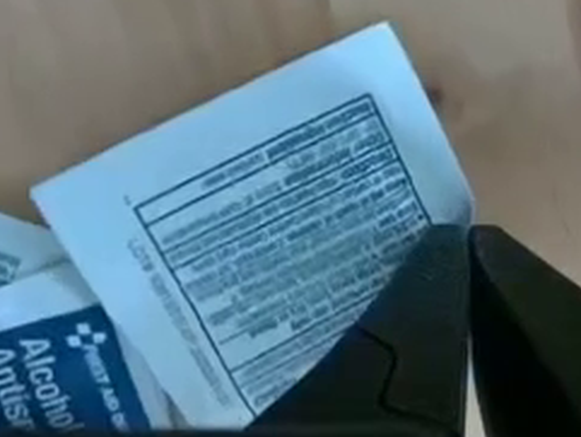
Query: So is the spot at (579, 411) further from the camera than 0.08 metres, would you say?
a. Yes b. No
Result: b. No
